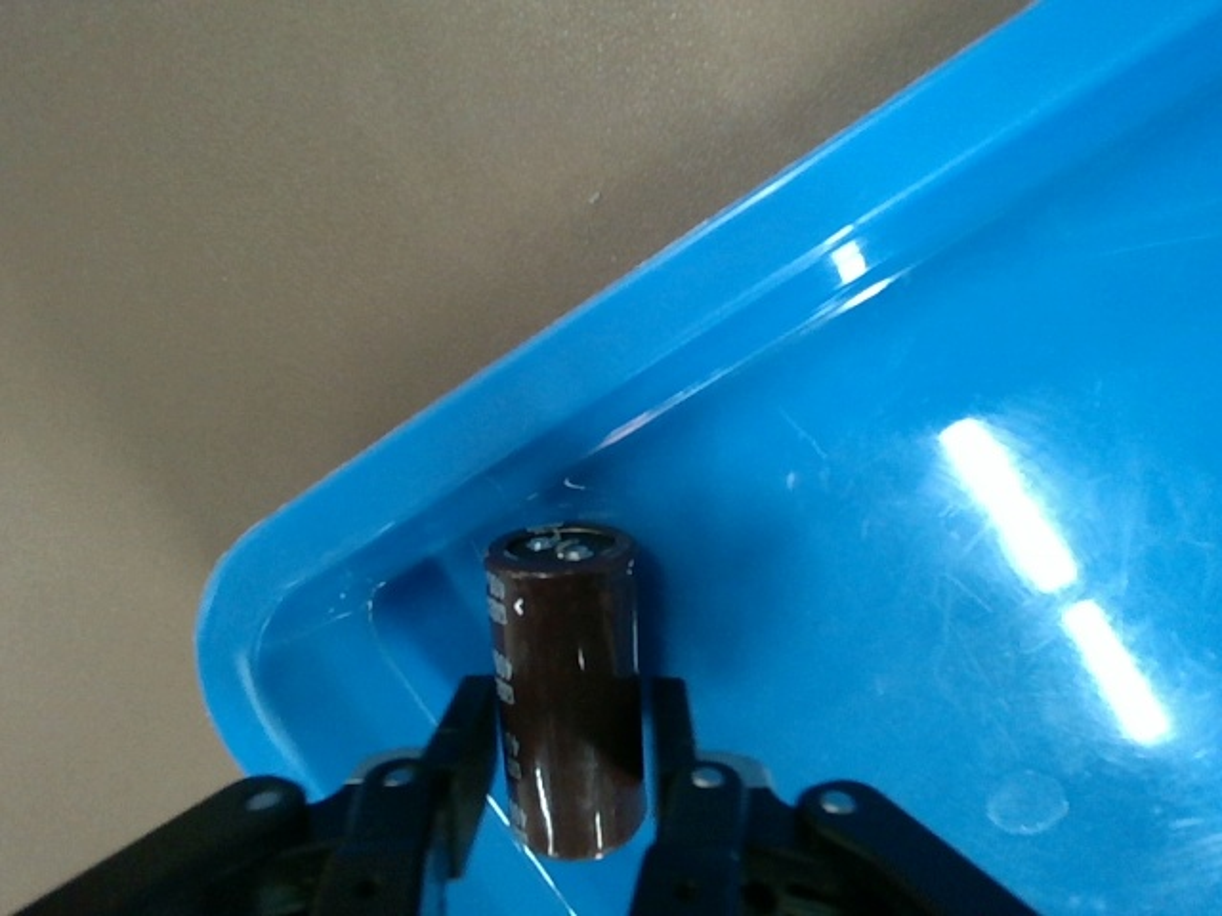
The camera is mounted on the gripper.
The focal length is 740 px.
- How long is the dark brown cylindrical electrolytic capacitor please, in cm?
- 6.3 cm
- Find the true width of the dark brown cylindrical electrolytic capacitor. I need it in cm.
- 2.7 cm
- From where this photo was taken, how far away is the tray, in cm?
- 15.2 cm
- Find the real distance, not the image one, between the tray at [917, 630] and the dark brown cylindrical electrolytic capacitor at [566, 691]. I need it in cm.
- 7.4 cm
